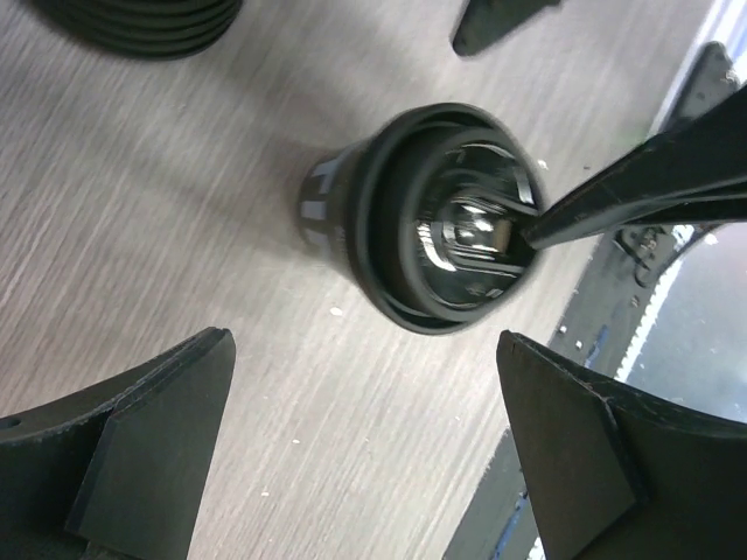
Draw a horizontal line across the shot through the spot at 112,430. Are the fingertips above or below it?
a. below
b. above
b
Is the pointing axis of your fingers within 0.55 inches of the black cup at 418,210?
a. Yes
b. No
b
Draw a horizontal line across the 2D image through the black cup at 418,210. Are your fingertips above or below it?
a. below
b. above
a
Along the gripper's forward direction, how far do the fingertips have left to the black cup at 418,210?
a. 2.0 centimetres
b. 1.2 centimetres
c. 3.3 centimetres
c
